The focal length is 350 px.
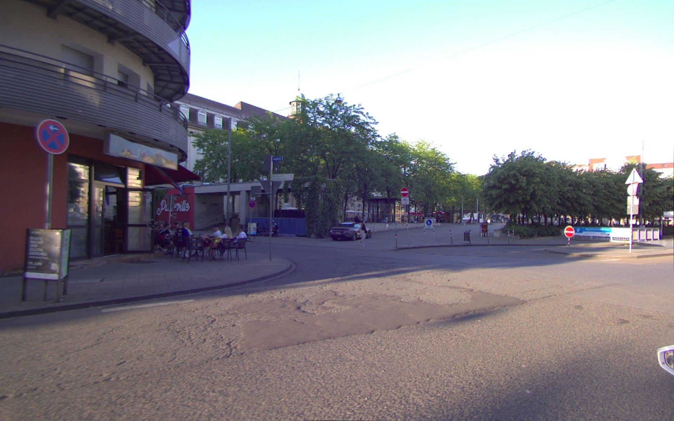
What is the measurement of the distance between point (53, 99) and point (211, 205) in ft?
114

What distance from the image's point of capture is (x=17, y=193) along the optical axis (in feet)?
29.2

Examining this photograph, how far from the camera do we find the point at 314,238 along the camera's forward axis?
85.5ft

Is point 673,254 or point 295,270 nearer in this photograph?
point 295,270

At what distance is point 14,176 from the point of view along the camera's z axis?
884cm

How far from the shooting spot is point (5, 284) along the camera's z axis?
709 cm

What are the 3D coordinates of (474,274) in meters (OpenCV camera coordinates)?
(3.48, 1.52, 8.91)

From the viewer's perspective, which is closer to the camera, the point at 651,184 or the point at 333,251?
the point at 333,251

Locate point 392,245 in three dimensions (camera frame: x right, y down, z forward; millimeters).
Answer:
(2999, 1789, 19665)

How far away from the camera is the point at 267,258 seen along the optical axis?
12544mm

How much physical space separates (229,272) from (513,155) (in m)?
29.7

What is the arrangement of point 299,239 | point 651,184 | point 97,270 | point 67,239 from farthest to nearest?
1. point 651,184
2. point 299,239
3. point 97,270
4. point 67,239

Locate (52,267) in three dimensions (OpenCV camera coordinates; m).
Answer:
(-5.10, 0.94, 6.14)

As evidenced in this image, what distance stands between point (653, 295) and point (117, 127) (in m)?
13.4

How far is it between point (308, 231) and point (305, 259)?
16368 mm

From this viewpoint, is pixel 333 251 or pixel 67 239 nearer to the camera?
pixel 67 239

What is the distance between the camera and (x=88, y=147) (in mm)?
10344

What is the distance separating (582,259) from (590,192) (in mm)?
29661

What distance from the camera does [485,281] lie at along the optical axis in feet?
26.0

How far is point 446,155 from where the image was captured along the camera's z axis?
2275 inches

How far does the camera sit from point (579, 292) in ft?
22.7

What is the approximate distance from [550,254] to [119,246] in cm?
1821

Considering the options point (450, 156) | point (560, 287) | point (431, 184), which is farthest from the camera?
point (450, 156)
